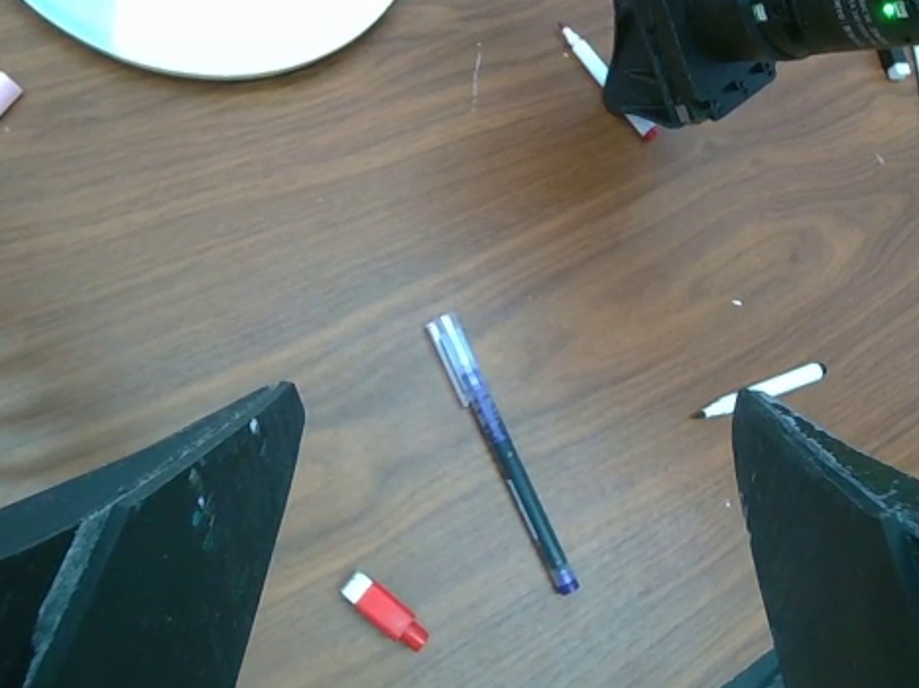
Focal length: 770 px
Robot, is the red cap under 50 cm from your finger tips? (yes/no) Yes.
